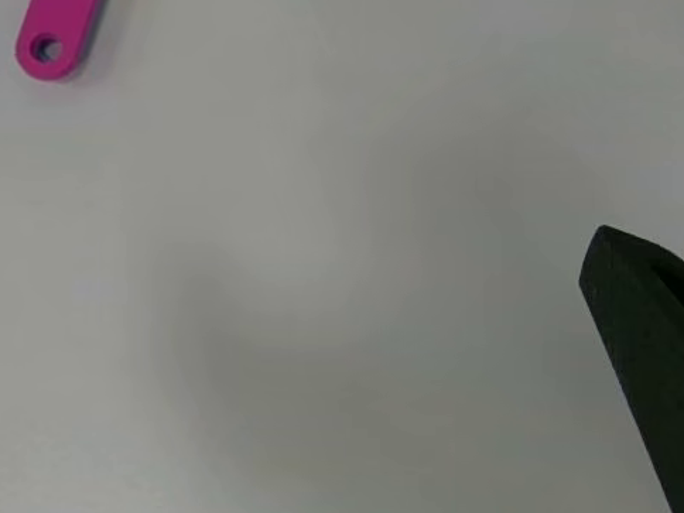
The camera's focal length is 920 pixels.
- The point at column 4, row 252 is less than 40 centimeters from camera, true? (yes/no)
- yes
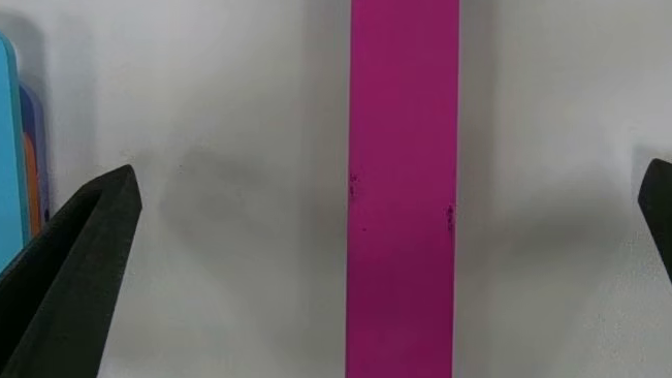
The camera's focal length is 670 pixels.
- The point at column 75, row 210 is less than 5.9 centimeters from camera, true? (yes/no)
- no
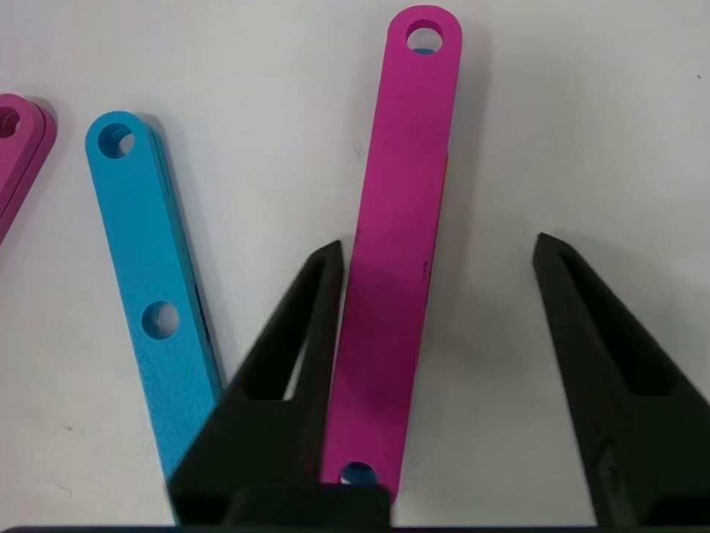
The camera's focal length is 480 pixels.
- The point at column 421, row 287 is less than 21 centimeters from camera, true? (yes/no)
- yes
